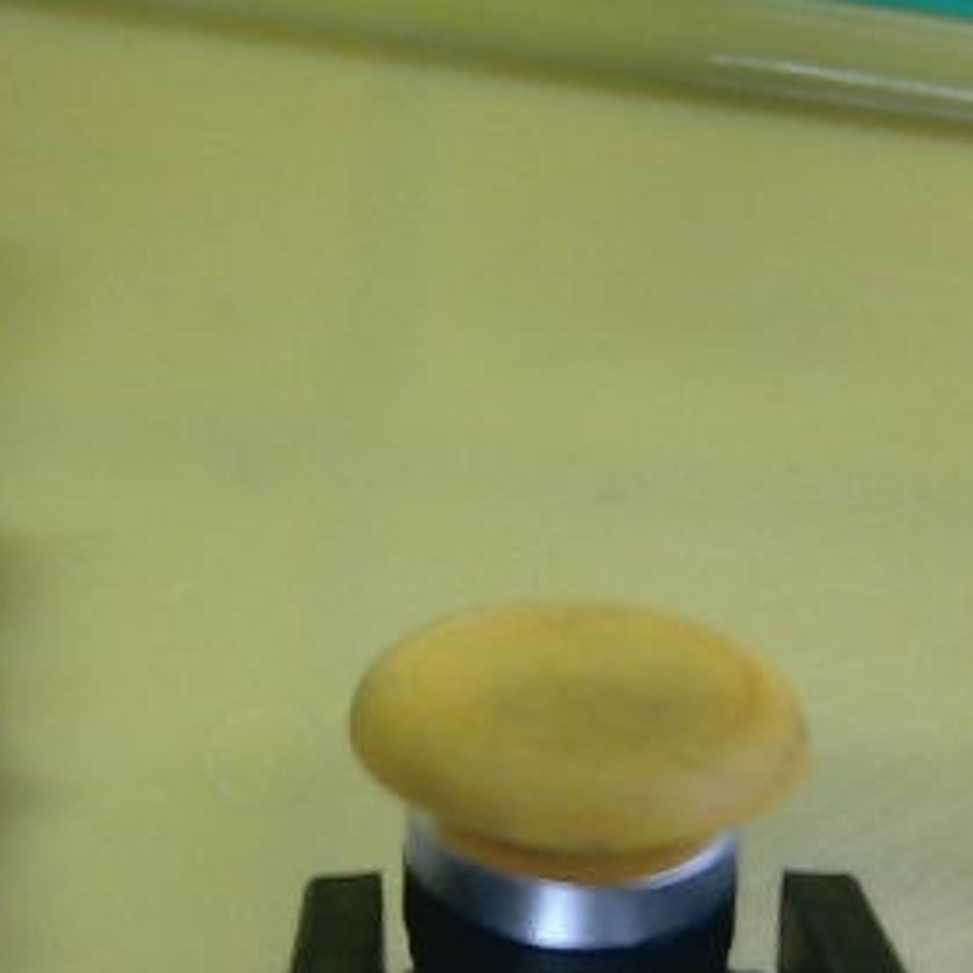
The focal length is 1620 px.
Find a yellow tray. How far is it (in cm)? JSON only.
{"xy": [302, 285], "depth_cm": 22.5}
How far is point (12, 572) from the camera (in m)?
0.226
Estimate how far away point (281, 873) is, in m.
0.248
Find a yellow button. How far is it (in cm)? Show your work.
Location: (575, 740)
Edge pixels: (355, 742), (803, 742)
Size in the image = 803 − 355 = 448 px
True size ≈ 4.0 cm
Depth = focal length × true size / size in the image = 1620 × 4.0 / 448 = 14.5 cm
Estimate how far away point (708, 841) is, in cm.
13.9
